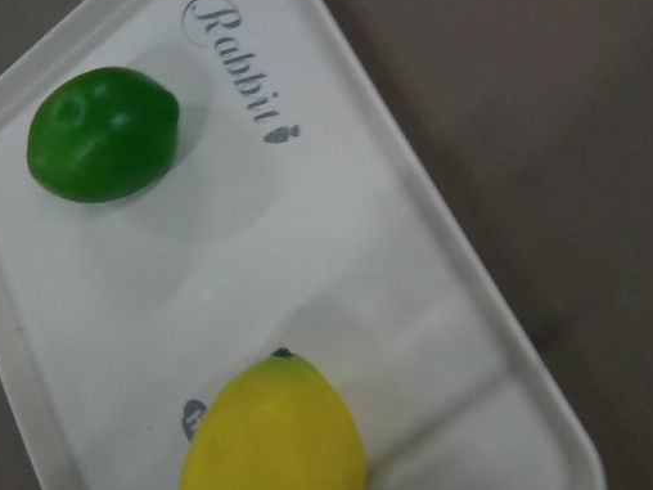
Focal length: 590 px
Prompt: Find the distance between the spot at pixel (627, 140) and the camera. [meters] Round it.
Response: around 0.21 m

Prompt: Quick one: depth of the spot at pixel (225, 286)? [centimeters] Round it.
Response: around 26 cm

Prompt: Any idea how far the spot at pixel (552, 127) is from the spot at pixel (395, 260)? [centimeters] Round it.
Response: around 8 cm

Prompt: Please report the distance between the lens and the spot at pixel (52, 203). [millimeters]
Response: around 303 mm

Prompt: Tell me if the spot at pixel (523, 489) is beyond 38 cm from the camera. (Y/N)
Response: N

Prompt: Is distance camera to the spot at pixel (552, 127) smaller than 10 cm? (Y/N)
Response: N

